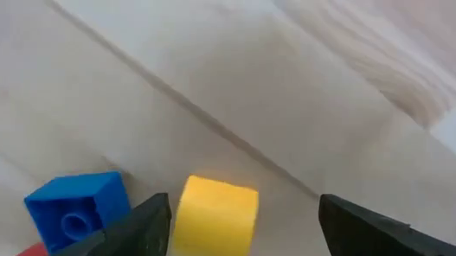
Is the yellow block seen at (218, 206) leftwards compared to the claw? Yes.
